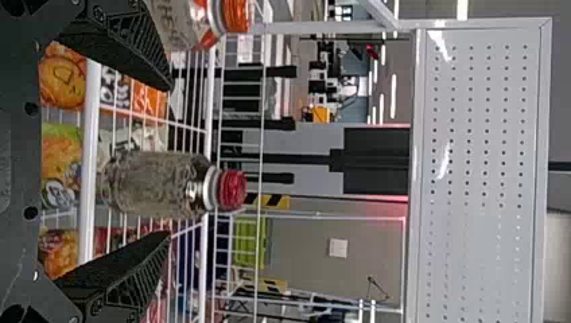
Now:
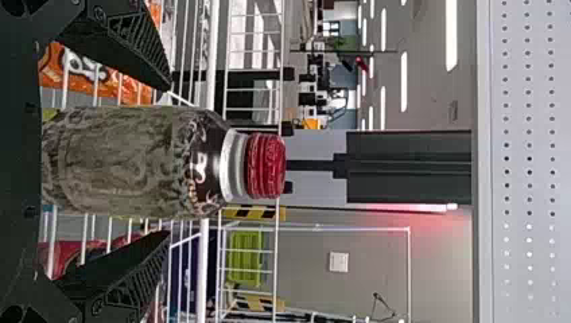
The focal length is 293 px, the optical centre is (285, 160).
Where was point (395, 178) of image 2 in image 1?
[386, 172]
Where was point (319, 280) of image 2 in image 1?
[319, 264]
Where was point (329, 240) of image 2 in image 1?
[328, 227]
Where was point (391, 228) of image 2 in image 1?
[385, 217]
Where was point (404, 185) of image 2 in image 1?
[395, 178]
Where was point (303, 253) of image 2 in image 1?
[305, 239]
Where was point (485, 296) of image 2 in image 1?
[410, 274]
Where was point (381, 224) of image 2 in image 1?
[379, 213]
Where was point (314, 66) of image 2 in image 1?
[325, 53]
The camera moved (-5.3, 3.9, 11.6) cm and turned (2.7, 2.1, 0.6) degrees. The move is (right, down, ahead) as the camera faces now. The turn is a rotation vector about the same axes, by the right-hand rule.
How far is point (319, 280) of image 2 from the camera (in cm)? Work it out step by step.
In image 1: (319, 264)
Lens distortion: small
With the camera's turn undone = (319, 264) rotated by (-2.7, -2.1, -0.6) degrees = (310, 279)
Disparity in x = 310 - 319 = -9 px, too small to triangulate
Depth ≈ 193.5 cm
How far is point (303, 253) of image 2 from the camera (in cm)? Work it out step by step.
In image 1: (305, 239)
Lens distortion: small
With the camera's turn undone = (305, 239) rotated by (-2.7, -2.1, -0.6) degrees = (295, 254)
Disparity in x = 295 - 303 = -8 px, too small to triangulate
Depth ≈ 196.6 cm
